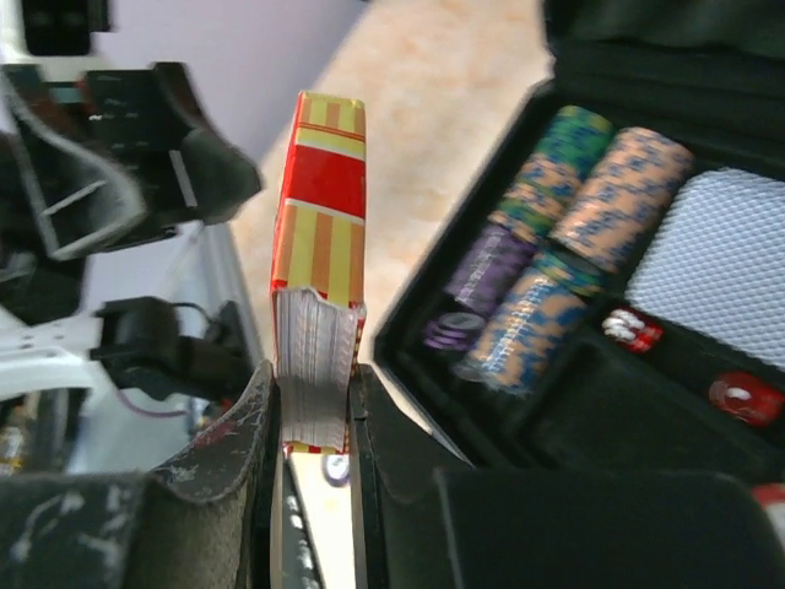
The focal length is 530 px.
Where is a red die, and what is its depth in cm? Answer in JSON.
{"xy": [742, 395], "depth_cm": 22.0}
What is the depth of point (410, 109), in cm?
49.9
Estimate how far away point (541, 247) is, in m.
0.30
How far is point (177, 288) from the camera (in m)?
0.81
